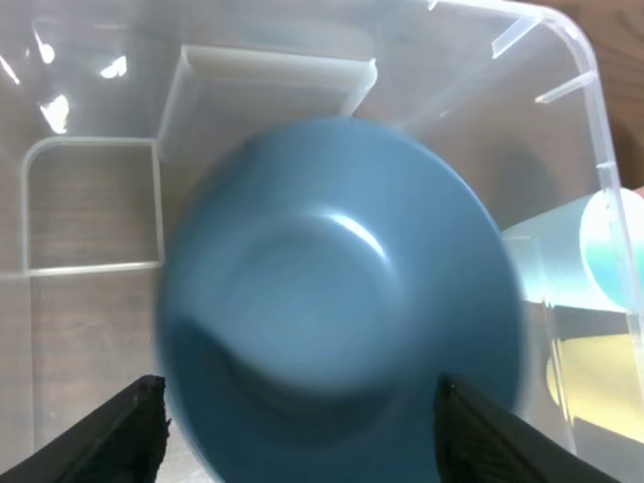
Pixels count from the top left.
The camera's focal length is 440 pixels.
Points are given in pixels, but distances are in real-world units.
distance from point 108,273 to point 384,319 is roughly 16cm
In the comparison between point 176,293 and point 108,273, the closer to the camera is point 176,293.
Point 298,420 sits 22cm from the camera.
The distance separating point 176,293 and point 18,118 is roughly 15cm.
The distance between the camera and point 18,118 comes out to 23cm.
